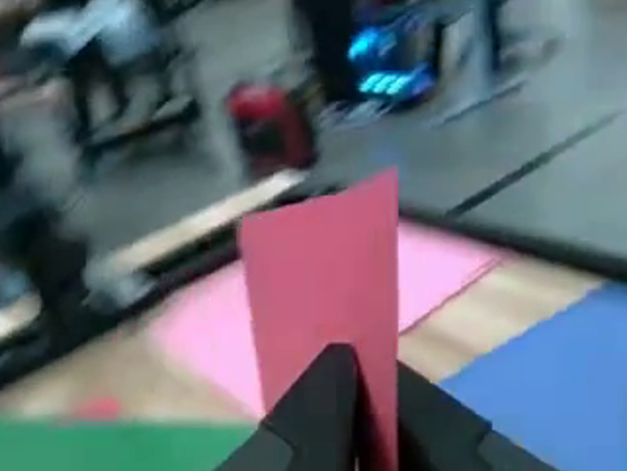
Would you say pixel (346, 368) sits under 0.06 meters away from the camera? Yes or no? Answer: No.
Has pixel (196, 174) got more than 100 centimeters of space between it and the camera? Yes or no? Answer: Yes.
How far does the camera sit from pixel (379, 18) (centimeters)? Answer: 315.2 centimeters from the camera.
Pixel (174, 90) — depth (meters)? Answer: Approximately 3.621 meters.
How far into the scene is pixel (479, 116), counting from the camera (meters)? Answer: I'd estimate 3.237 meters.
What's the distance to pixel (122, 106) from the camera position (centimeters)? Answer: 357.8 centimeters.
